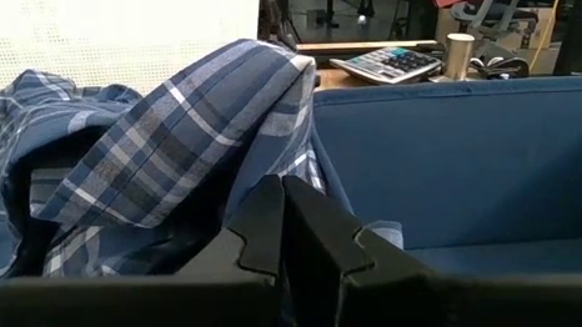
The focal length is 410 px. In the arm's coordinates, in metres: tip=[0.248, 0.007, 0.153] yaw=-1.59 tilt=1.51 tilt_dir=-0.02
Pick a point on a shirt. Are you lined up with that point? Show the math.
Shirt: pixel (215, 110)
Going straight down, the gripper lands at: (281, 192)
Error right in the picture ≈ -0.017 m
Error up in the picture ≈ 0.001 m
Picture right, in the arm's axes = (cos(yaw), sin(yaw)) = (cos(-1.59), sin(-1.59)) = (-0.019, -1.000)
Picture up, in the arm's axes = (-sin(yaw), cos(yaw)) = (1.000, -0.019)
Move = error right * picture right + error up * picture up = -0.017 * (-0.019, -1.000) + 0.001 * (1.000, -0.019) = (0.001, 0.017) m
New position = tip + move = (0.248, 0.007) + (0.001, 0.017) = (0.249, 0.024) m
Distance to move = sqrt(0.001^2 + 0.017^2) = 0.017 m
Lined up (within 0.02 m)? 0.017 < 0.02, so yes
